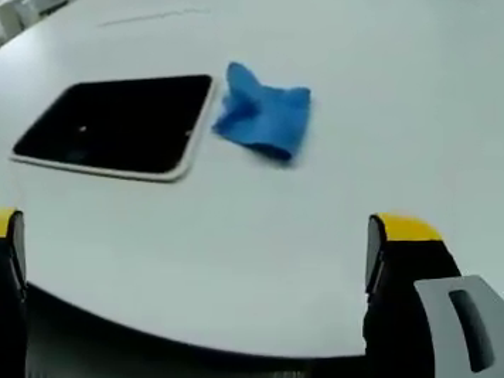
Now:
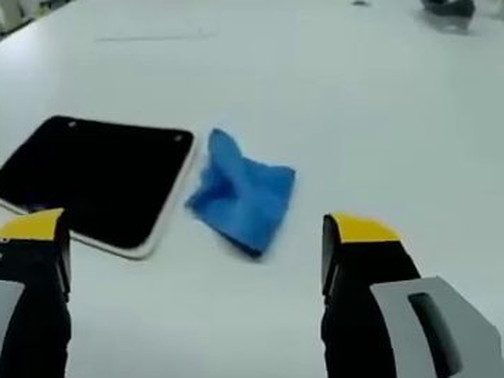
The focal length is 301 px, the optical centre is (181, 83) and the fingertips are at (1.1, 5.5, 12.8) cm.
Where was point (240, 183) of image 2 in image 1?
[262, 101]
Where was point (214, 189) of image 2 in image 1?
[237, 111]
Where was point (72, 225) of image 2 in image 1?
[102, 166]
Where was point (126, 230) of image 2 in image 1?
[158, 158]
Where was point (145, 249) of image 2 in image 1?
[178, 171]
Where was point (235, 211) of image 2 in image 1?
[261, 122]
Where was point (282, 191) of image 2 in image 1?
[301, 105]
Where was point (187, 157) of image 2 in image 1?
[208, 94]
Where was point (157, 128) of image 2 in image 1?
[176, 76]
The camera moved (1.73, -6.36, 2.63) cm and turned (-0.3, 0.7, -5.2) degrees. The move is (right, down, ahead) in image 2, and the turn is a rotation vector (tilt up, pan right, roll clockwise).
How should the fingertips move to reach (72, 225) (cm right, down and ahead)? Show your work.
Match in image 1: (102, 166)
Lens distortion: too large to triangulate
Depth ≈ 24.1 cm
Right of the camera ≈ -10.0 cm
Down from the camera ≈ 13.1 cm
Offset = (right, down, depth) - fingertips = (-10.0, 13.1, 24.1) - (1.1, 5.5, 12.8) = (-11.1, 7.6, 11.3) cm
If I closed now, would that point be between the fingertips? no
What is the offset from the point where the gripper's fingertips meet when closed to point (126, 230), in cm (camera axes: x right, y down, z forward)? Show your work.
Match in image 1: (158, 158)
Lens distortion: too large to triangulate
Depth ≈ 23.3 cm
Right of the camera ≈ -4.7 cm
Down from the camera ≈ 12.6 cm
Offset = (right, down, depth) - fingertips = (-4.7, 12.6, 23.3) - (1.1, 5.5, 12.8) = (-5.8, 7.1, 10.5) cm
If I closed now, would that point be between the fingertips? no
